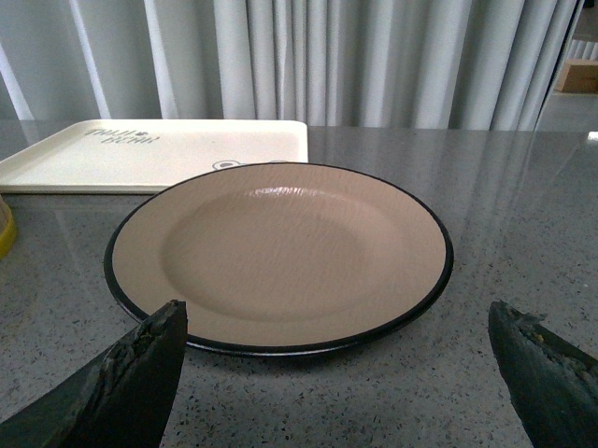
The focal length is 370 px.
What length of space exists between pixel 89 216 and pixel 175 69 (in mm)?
350

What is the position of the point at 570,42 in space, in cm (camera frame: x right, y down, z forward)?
(41.7, -28.7, 56.8)

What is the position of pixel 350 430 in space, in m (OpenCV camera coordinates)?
(0.025, 0.098, 0.178)

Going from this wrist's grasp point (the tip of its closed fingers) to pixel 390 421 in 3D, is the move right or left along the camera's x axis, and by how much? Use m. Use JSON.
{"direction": "right", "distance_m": 0.037}

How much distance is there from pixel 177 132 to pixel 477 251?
1.608 ft

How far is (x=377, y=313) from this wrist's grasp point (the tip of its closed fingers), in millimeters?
96

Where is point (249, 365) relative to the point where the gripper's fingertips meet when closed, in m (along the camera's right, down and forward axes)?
(-0.036, 0.055, 0.110)

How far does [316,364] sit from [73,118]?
2.343 ft

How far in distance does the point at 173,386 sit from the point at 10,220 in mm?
330

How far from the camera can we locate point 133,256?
9.12 inches

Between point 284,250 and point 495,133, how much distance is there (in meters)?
0.51

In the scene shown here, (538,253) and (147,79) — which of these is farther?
(147,79)

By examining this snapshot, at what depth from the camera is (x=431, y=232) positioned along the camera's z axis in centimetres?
24.8

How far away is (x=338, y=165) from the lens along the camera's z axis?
1.622 feet

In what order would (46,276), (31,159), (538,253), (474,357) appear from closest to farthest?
(474,357) < (46,276) < (538,253) < (31,159)

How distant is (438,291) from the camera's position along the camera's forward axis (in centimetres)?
19.4

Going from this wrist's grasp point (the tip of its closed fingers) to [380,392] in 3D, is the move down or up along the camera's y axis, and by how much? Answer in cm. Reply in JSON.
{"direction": "down", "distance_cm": 6.4}

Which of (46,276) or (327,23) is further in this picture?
(327,23)

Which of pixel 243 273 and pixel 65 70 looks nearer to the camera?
pixel 243 273

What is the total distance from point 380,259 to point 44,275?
0.835 ft

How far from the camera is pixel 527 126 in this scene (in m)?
0.64

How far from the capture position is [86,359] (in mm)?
215

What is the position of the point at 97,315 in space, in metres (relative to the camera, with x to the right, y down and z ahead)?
(-0.134, 0.058, 0.246)

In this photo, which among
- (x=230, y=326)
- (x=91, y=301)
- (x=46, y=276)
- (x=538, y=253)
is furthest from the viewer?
(x=538, y=253)

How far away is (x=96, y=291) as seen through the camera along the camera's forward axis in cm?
26.7

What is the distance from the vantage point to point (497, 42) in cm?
57.0

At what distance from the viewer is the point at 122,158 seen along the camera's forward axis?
50.6 centimetres
